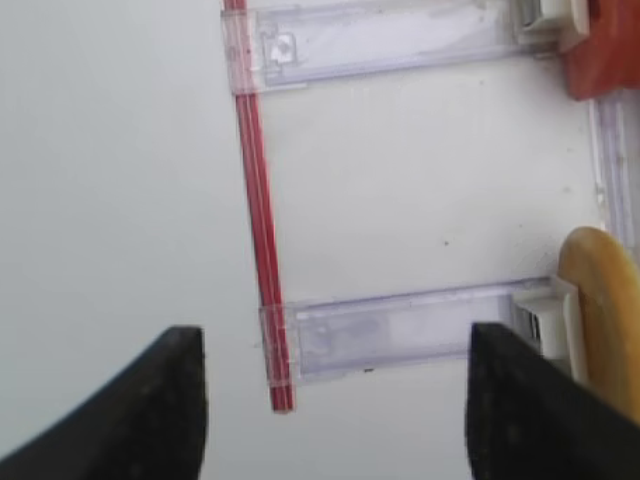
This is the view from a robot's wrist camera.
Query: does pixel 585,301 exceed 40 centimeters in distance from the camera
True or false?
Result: False
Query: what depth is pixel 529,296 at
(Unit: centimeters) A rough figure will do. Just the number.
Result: 32
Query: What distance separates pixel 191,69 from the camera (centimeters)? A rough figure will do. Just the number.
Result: 32
